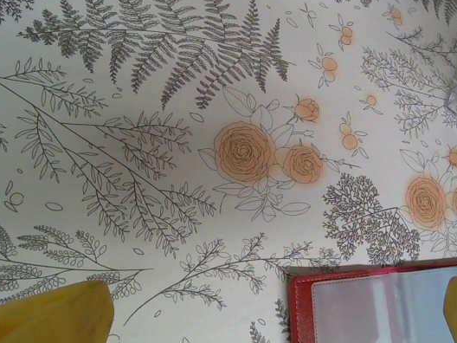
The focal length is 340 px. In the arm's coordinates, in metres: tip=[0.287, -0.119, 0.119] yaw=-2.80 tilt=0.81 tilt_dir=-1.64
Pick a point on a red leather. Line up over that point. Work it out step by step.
Red leather: pixel (302, 329)
Going straight down, the gripper lands at: (205, 279)
Error right in the image ≈ 0.056 m
Error up in the image ≈ -0.030 m
Image right, in the arm's axes = (cos(yaw), sin(yaw)) = (cos(-2.80), sin(-2.80)) = (-0.942, -0.335)
Image up, in the arm's axes = (-sin(yaw), cos(yaw)) = (0.335, -0.942)
Move = error right · image right + error up · image up = 0.056 · (-0.942, -0.335) + (-0.030) · (0.335, -0.942) = (-0.063, 0.009) m
New position = tip + move = (0.287, -0.119) + (-0.063, 0.009) = (0.224, -0.110) m
Distance to move = √((-0.063)² + 0.009²) = 0.064 m
Lined up to begin with (within 0.02 m)? 0.064 ≥ 0.02, so no
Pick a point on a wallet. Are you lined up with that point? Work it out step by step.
Wallet: pixel (368, 323)
Going straight down, the gripper lands at: (205, 279)
Error right in the image ≈ 0.104 m
Error up in the image ≈ -0.030 m
Image right, in the arm's axes = (cos(yaw), sin(yaw)) = (cos(-2.80), sin(-2.80)) = (-0.942, -0.335)
Image up, in the arm's axes = (-sin(yaw), cos(yaw)) = (0.335, -0.942)
Move = error right · image right + error up · image up = 0.104 · (-0.942, -0.335) + (-0.030) · (0.335, -0.942) = (-0.108, -0.007) m
New position = tip + move = (0.287, -0.119) + (-0.108, -0.007) = (0.179, -0.126) m
Distance to move = √((-0.108)² + (-0.007)²) = 0.108 m
Lined up (within 0.02 m)? 0.108 ≥ 0.02, so no
